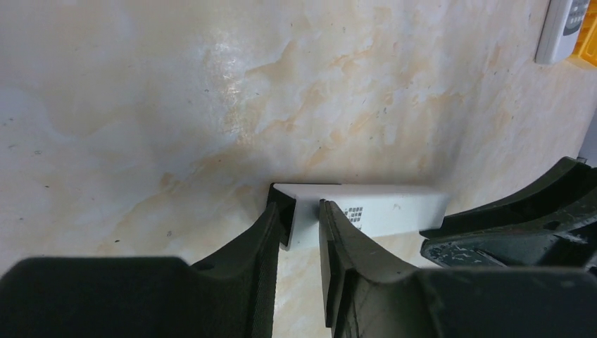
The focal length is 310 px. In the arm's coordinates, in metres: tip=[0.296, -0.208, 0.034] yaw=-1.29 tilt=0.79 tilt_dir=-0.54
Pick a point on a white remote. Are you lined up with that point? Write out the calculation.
White remote: at (558, 26)
Going straight down, the gripper lands at: (303, 208)
Offset right in the picture ~ 0.297 m
Offset up in the picture ~ 0.096 m
Picture right, in the arm's axes = (cos(yaw), sin(yaw)) = (cos(-1.29), sin(-1.29)) = (0.277, -0.961)
Picture up, in the arm's axes = (-sin(yaw), cos(yaw)) = (0.961, 0.277)
Move = offset right * picture right + offset up * picture up = 0.297 * (0.277, -0.961) + 0.096 * (0.961, 0.277) = (0.175, -0.259) m
New position = tip + move = (0.296, -0.208) + (0.175, -0.259) = (0.471, -0.467) m
Length of the move = sqrt(0.175**2 + (-0.259)**2) = 0.313 m
Lined up (within 0.02 m)? 0.313 >= 0.02, so no
